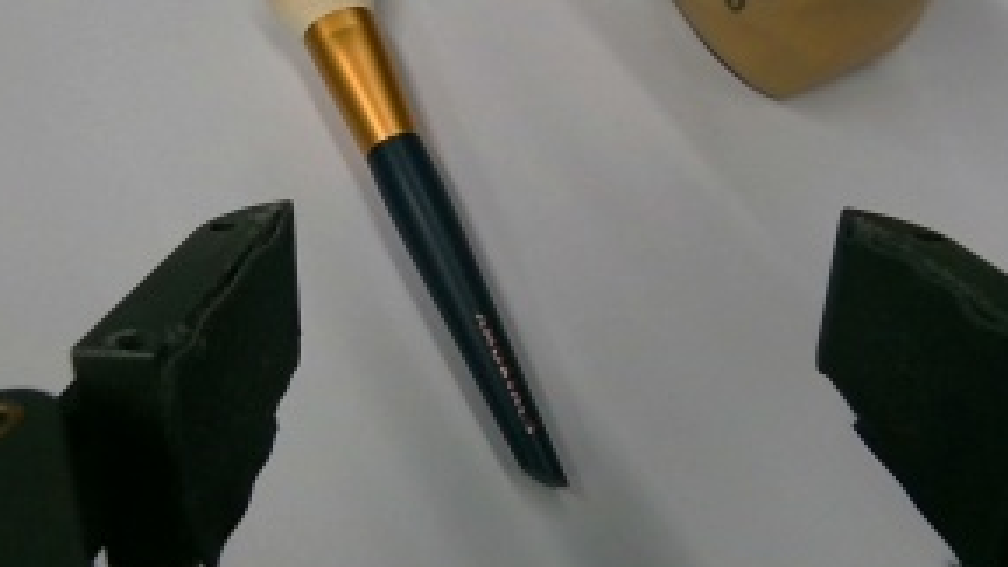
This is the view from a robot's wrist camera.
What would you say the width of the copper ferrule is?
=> Just about 19 millimetres.
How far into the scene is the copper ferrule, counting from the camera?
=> Roughly 220 millimetres.
